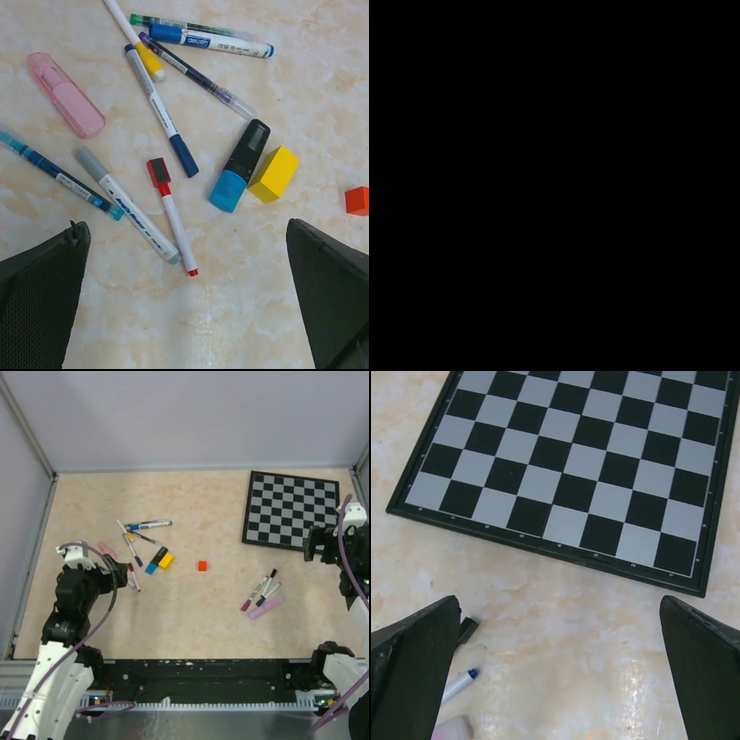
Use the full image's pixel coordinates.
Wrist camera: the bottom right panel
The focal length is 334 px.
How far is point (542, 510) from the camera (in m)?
0.324
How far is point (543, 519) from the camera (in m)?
0.322
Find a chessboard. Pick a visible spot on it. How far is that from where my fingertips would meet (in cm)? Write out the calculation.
Where the fingertips would meet: at (559, 603), depth ≈ 14.9 cm
Chessboard: at (581, 463), depth ≈ 33.7 cm
Ahead = object depth - fingertip depth = 33.7 - 14.9 = 18.8 cm
Right of the fingertips ≈ 1.7 cm
Down from the fingertips ≈ -11.6 cm
Straight-line distance = √(ahead² + right² + down²) = √(18.8² + 1.7² + (-11.6)²) = 22.2 cm
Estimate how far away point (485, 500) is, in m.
0.328
